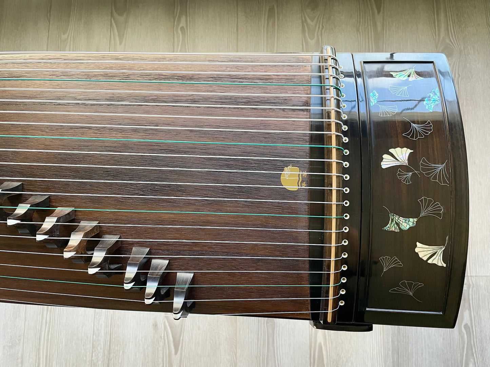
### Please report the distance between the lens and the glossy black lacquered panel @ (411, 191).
57.1 centimetres

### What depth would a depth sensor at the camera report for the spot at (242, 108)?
59.8 centimetres

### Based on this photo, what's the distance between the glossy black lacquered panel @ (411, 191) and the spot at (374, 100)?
12.6 centimetres

